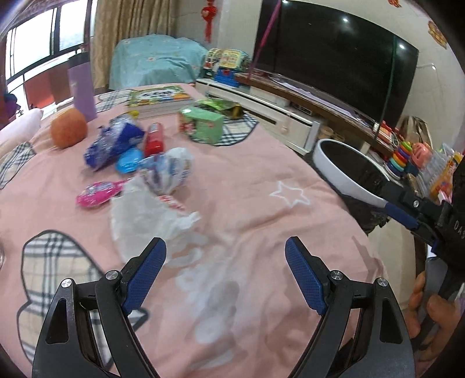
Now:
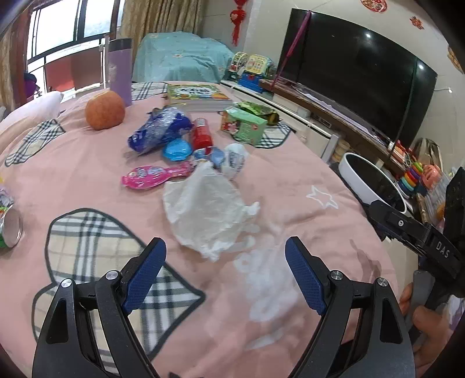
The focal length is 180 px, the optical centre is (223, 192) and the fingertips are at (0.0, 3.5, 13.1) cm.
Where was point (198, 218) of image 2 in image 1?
[132, 235]
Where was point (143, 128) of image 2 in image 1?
[95, 143]
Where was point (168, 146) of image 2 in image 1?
[120, 158]
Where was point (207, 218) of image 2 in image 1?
[138, 235]
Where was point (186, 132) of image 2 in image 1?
[139, 140]
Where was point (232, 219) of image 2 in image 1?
[163, 236]
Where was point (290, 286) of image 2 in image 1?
[240, 304]
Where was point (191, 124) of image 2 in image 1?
[142, 132]
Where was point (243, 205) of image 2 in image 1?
[174, 219]
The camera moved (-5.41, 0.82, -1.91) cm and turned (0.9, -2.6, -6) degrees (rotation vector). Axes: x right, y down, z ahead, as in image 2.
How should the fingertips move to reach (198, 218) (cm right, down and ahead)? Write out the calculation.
In image 1: (132, 235)
Lens distortion: too large to triangulate
Depth ≈ 15.8 cm
Right of the camera = (x − centre x) × depth ÷ focal length = (198 − 223) × 15.8 ÷ 180 = -2.2 cm
Down from the camera = (y − centre y) × depth ÷ focal length = (218 − 192) × 15.8 ÷ 180 = 2.3 cm
Offset = (right, down, depth) − fingertips = (-2.2, 2.3, 15.8) − (0.0, 3.5, 13.1) = (-2.2, -1.2, 2.7) cm
If I closed now, would that point be between the fingertips? no
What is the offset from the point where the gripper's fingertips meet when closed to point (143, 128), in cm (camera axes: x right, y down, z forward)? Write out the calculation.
In image 1: (95, 143)
Lens distortion: too large to triangulate
Depth ≈ 24.0 cm
Right of the camera ≈ -12.1 cm
Down from the camera ≈ -9.6 cm
Offset = (right, down, depth) − fingertips = (-12.1, -9.6, 24.0) − (0.0, 3.5, 13.1) = (-12.1, -13.1, 10.9) cm
If I closed now, would that point be between the fingertips? no
